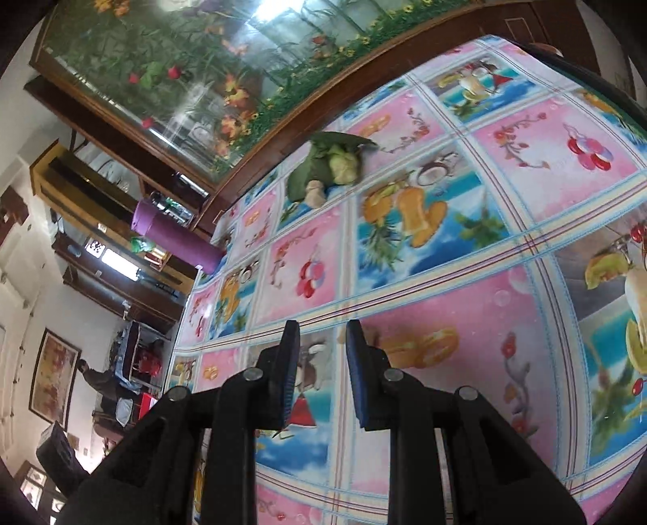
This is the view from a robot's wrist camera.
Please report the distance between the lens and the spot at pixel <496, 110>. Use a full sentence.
The spot at pixel <496, 110> sits 6.7 inches from the camera.

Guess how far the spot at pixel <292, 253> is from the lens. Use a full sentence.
The spot at pixel <292, 253> lies at roughly 11.8 inches from the camera.

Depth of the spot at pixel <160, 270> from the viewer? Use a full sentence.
The image puts the spot at pixel <160, 270> at a depth of 72.1 inches.

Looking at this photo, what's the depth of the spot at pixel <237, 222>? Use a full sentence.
The spot at pixel <237, 222> sits 20.6 inches from the camera.

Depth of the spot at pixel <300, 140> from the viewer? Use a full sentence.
The spot at pixel <300, 140> sits 43.2 inches from the camera.

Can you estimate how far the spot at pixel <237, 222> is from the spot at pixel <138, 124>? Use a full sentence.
The direct distance between the spot at pixel <138, 124> and the spot at pixel <237, 222> works out to 50.6 inches.

